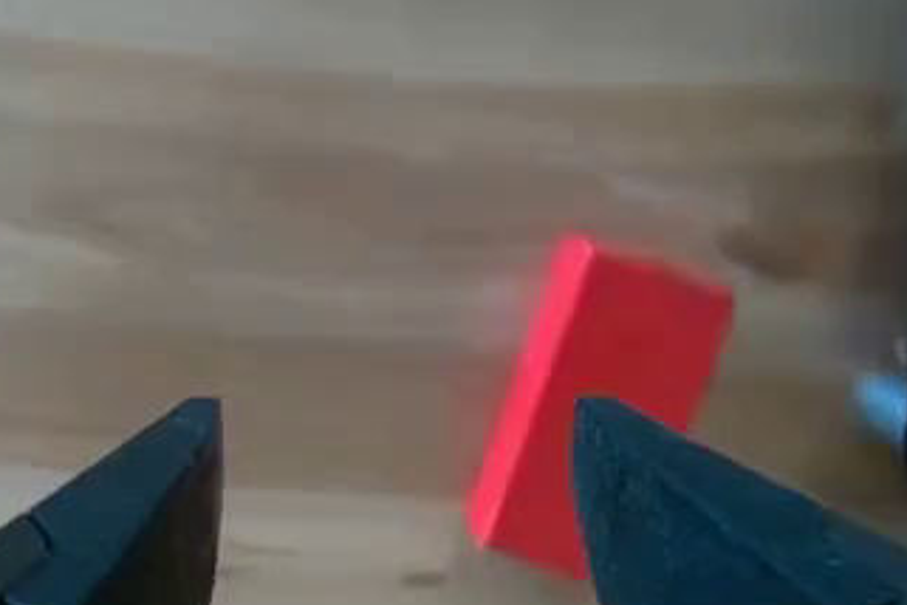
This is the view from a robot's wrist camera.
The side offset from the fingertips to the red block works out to 0.05 m right.
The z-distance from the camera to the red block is 0.17 m.
